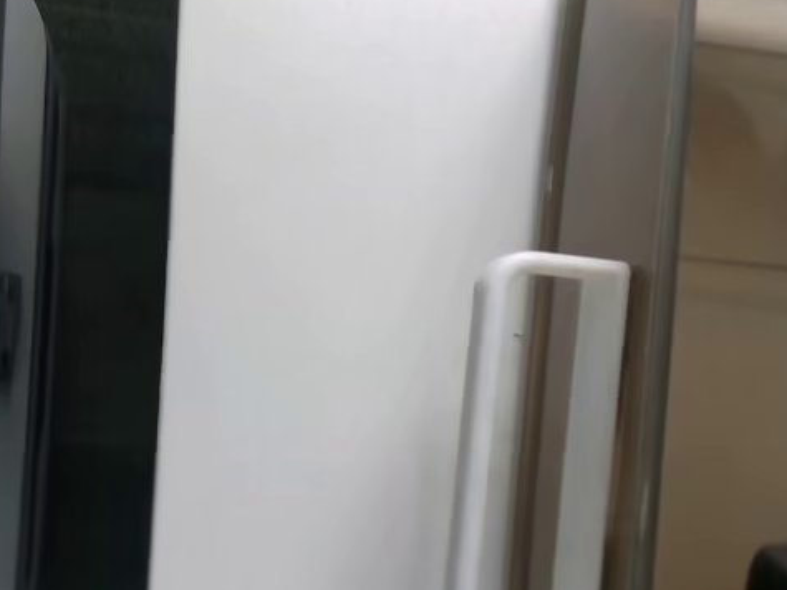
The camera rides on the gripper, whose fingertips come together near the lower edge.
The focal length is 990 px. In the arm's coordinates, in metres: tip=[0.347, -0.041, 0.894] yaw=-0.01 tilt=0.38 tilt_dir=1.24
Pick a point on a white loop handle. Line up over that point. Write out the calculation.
White loop handle: at (473, 453)
Where the gripper would land: (265, 413)
Error right in the image ~ 0.044 m
Error up in the image ~ -0.003 m
Image right, in the arm's axes = (cos(yaw), sin(yaw)) = (cos(-0.01), sin(-0.01)) = (1.000, -0.010)
Image up, in the arm's axes = (-sin(yaw), cos(yaw)) = (0.010, 1.000)
Move = error right * image right + error up * image up = 0.044 * (1.000, -0.010) + (-0.003) * (0.010, 1.000) = (0.044, -0.003) m
Target = tip + move = (0.347, -0.041) + (0.044, -0.003) = (0.391, -0.044) m
Length of the move = sqrt(0.044**2 + (-0.003)**2) = 0.044 m
Already lined up (within 0.02 m)? 0.044 >= 0.02, so no
